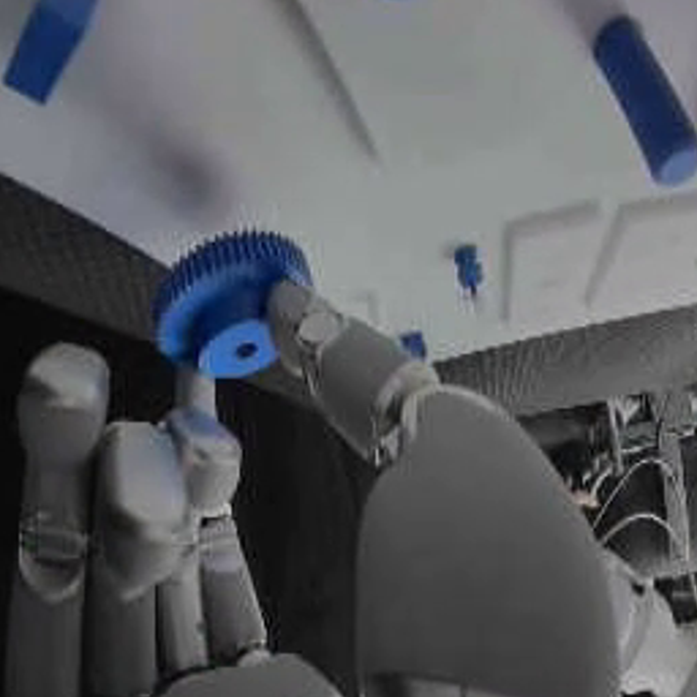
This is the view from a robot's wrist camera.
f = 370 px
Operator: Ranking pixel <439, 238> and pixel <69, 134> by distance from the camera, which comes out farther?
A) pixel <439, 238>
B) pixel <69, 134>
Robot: A) pixel <439, 238>
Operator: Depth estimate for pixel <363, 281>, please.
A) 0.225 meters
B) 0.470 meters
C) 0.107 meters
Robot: A) 0.225 meters
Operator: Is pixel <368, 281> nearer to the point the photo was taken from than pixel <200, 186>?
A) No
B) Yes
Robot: A) No
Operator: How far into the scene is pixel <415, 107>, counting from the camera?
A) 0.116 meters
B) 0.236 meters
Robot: A) 0.116 meters
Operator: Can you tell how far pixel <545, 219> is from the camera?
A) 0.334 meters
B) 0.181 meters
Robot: B) 0.181 meters
